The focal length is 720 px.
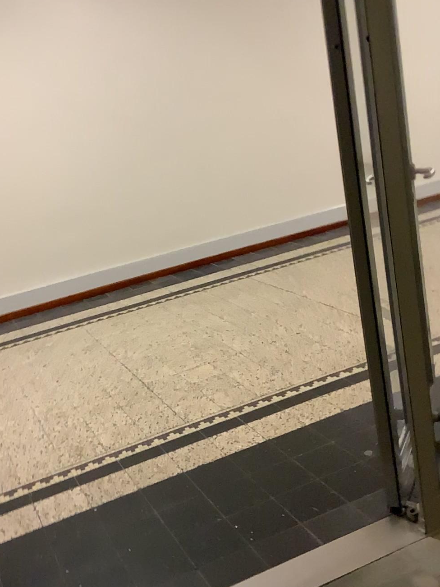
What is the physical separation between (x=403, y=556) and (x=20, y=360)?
3.15m

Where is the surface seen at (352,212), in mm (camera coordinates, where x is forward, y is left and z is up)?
(2218, -405, 250)

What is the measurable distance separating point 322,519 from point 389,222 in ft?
3.54

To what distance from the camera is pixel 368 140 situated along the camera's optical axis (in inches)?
81.6

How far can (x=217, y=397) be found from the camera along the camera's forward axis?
3.66 metres

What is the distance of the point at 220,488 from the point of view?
9.28 ft

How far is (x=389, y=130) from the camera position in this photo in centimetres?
205

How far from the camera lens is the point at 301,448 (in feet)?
9.94

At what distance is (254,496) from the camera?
8.99 ft

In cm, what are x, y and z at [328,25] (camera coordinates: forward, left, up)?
(208, -32, 78)

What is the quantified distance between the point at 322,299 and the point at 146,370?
1340 millimetres

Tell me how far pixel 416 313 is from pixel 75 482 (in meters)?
1.65

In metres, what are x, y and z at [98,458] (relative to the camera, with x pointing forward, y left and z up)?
(3.25, 0.55, -0.74)

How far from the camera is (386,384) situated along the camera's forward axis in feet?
8.20

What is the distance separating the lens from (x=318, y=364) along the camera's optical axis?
12.6ft

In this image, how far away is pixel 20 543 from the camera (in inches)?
107
